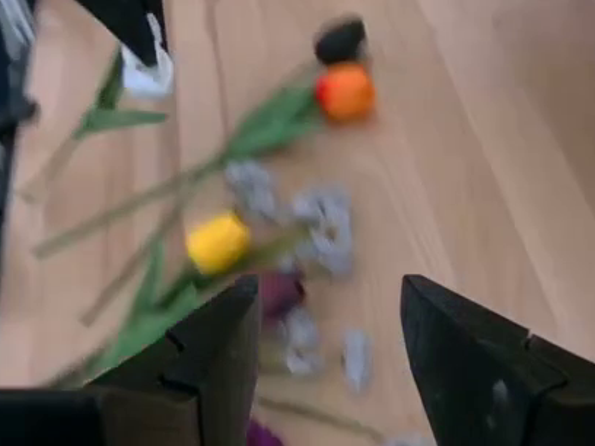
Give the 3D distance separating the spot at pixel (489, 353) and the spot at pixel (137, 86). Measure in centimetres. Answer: It comes to 26.7 cm.
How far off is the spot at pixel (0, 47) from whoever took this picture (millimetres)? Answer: 1110 mm or so.
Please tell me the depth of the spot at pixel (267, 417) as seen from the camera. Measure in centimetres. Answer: Roughly 30.5 cm.
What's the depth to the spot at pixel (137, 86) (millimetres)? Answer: Somewhere near 282 mm.
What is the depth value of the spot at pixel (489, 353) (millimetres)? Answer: I'd say 69 mm.
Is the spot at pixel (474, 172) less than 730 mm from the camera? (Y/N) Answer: Y
